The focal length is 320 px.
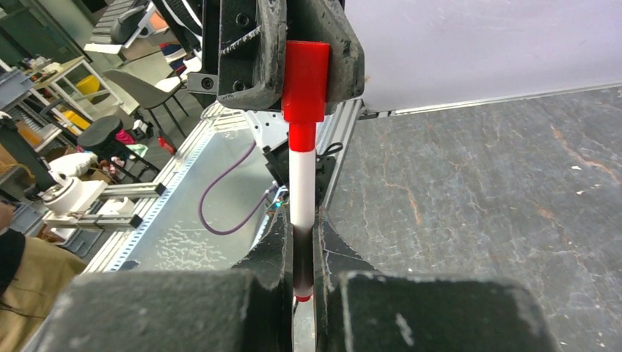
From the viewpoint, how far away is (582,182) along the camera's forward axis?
44.5 centimetres

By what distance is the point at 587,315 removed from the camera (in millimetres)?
343

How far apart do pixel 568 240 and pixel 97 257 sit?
3.080ft

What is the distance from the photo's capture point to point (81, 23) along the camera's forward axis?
4.785 meters

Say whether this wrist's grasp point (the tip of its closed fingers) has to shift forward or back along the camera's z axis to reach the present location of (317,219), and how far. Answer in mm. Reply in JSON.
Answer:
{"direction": "back", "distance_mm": 24}

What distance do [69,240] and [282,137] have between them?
245.1 centimetres

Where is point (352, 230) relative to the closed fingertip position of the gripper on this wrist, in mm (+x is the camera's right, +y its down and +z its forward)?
(75, 75, 392)

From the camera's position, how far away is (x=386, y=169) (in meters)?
0.609

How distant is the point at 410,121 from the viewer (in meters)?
0.676

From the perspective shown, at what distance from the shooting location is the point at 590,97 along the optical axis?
21.17 inches

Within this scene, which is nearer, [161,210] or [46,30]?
[161,210]

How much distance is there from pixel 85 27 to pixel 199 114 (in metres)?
3.333

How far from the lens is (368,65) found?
0.729m

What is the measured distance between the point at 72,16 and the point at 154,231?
5624 millimetres

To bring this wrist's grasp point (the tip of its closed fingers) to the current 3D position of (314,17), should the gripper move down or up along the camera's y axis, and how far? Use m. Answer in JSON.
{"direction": "up", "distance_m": 0.071}

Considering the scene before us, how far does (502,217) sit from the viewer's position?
0.454 meters

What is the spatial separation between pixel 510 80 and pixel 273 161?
526mm

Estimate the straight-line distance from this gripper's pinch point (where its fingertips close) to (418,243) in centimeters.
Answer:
37.7

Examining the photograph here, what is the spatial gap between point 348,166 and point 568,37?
0.462 metres

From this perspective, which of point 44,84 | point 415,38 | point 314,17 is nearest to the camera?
point 314,17

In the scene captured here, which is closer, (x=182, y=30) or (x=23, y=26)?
(x=182, y=30)

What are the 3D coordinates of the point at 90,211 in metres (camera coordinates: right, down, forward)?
(-0.641, 0.101, 0.921)

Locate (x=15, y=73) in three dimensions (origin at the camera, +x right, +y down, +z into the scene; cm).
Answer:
(-241.2, -84.9, 258.6)

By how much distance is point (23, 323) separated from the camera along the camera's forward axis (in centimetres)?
79.7

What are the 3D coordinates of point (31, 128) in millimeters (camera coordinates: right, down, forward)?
(-2606, -455, 2950)

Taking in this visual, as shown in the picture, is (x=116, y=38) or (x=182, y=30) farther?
(x=116, y=38)

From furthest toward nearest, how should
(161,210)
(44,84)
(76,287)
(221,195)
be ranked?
(44,84) > (161,210) > (221,195) > (76,287)
